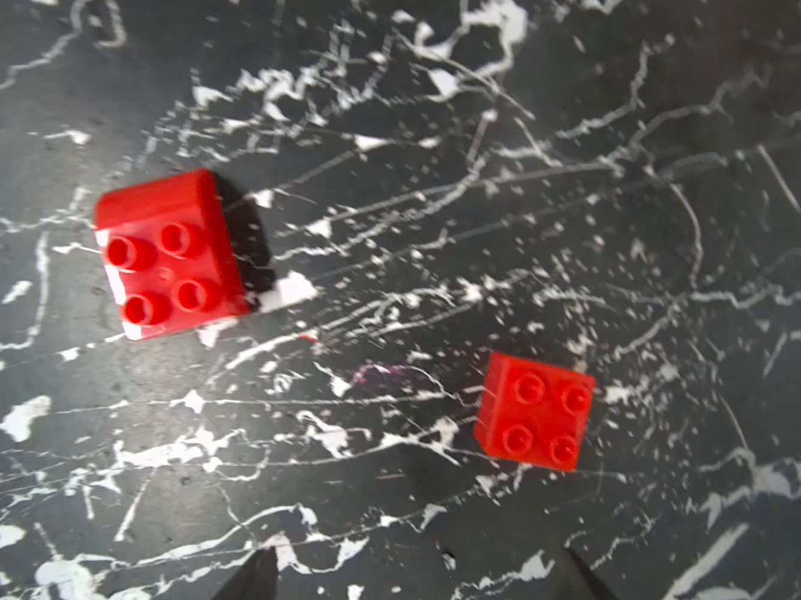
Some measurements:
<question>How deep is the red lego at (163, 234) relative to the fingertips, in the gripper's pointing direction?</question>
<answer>It's 0.056 m.</answer>
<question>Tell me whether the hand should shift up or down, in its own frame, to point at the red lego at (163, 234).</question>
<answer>Shift up.</answer>
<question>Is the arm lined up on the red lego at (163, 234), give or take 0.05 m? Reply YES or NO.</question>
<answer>NO</answer>
